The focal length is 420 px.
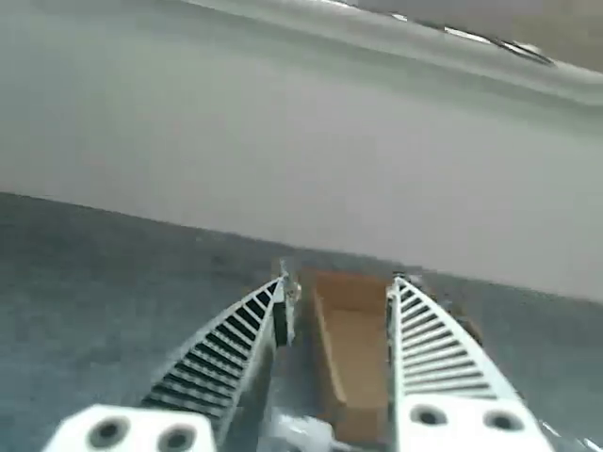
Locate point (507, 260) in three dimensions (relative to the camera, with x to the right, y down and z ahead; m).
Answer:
(0.262, 0.044, 0.541)

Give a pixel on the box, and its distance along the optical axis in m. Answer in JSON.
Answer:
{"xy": [354, 348], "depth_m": 0.396}

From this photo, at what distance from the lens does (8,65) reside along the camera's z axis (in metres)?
0.422

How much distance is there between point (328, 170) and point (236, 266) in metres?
0.149

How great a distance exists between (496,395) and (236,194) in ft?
1.443

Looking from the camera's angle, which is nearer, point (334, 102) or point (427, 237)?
point (334, 102)

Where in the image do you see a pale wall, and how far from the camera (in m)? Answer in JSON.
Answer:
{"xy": [301, 142], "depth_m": 0.469}

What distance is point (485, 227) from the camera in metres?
0.519

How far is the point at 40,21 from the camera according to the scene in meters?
0.400

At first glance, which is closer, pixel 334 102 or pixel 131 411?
pixel 131 411

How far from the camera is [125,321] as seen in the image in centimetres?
36.7

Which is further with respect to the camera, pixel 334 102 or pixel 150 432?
pixel 334 102

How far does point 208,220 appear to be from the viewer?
0.517m

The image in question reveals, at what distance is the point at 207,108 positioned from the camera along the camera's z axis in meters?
0.448

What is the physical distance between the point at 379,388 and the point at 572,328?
0.295m

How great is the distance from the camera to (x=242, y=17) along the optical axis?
1.298ft

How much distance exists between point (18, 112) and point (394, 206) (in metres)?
0.424

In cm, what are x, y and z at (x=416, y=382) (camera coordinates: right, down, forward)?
(2.3, 3.2, 8.6)

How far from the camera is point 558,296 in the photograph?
56.5cm
